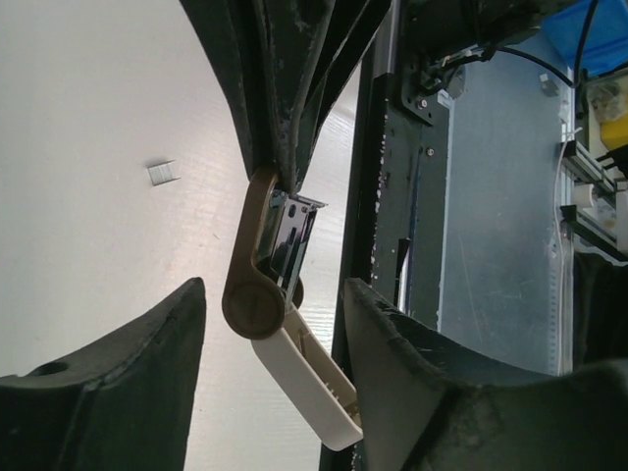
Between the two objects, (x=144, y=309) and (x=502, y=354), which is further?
(x=502, y=354)

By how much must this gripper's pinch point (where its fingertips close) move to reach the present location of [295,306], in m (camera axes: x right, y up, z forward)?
(0.006, -0.011, 0.027)

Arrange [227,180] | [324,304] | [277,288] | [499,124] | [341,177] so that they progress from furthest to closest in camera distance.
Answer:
[499,124]
[341,177]
[324,304]
[227,180]
[277,288]

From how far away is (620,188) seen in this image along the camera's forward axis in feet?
3.17

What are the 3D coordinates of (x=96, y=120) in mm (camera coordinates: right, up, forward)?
(-130, 69, 243)

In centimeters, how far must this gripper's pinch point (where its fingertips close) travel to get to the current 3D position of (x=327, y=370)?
4.6

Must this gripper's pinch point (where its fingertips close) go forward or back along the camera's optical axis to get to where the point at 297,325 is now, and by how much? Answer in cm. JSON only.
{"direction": "forward", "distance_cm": 2.0}

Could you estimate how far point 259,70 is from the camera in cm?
12.4

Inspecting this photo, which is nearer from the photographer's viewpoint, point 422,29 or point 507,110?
point 422,29

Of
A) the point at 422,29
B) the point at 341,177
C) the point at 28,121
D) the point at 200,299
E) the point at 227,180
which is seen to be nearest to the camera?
the point at 200,299

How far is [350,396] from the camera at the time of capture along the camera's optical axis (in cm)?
16.9

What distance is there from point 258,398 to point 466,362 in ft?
0.87

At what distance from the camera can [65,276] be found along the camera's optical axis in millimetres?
226

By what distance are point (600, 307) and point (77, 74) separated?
109.8 centimetres

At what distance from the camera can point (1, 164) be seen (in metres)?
0.21

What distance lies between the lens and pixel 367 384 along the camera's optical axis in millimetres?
106

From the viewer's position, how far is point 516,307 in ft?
2.06

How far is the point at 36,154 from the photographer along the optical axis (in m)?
0.22

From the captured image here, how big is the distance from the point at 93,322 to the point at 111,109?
5.07 inches

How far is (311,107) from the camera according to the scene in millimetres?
147

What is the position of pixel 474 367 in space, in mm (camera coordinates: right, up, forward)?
(27, -22, 73)

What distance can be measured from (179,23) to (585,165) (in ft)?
2.63

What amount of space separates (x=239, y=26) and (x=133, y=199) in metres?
0.18

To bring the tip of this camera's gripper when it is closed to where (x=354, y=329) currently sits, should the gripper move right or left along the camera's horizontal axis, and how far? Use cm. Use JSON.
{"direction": "right", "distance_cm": 2.5}

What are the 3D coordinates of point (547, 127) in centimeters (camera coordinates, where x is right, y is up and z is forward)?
(40.1, 18.7, 76.3)

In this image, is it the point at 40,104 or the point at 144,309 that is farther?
the point at 144,309

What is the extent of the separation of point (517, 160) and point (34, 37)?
636mm
